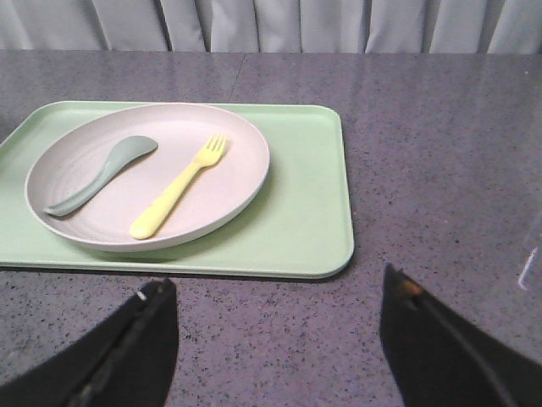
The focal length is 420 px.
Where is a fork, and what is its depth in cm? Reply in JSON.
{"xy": [151, 220], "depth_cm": 37.1}
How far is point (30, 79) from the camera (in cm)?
61.8
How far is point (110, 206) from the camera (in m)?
0.394
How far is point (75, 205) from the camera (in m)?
0.385
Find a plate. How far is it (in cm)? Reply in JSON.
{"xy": [223, 190], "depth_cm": 40.9}
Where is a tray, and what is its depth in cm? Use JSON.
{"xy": [292, 232], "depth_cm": 36.2}
